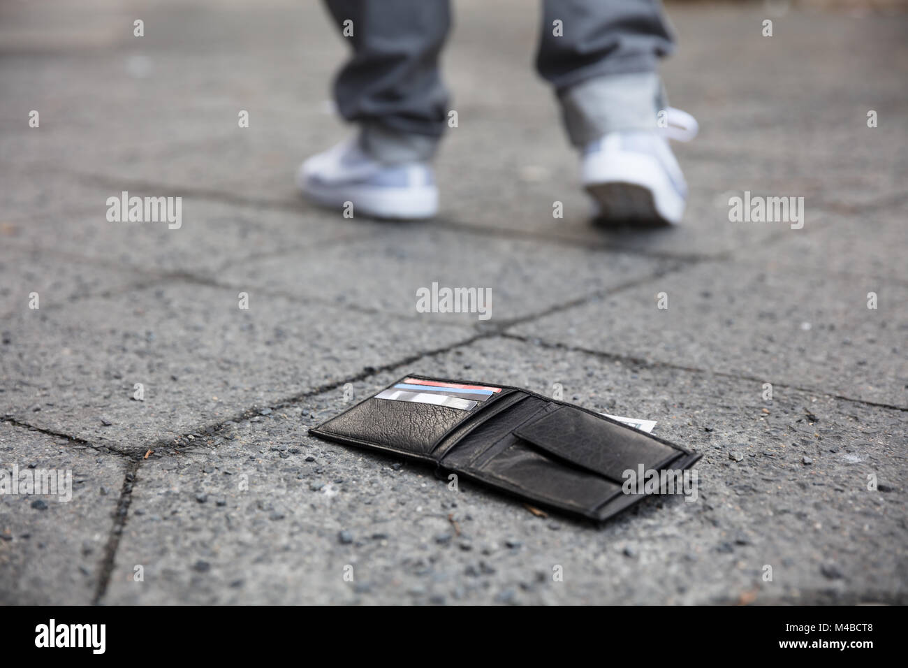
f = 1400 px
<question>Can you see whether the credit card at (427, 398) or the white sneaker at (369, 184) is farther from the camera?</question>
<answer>the white sneaker</answer>
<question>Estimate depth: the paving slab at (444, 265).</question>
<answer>1.254 meters</answer>
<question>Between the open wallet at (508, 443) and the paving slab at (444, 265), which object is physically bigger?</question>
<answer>the paving slab</answer>
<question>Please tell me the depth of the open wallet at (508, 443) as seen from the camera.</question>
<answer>0.866 meters</answer>
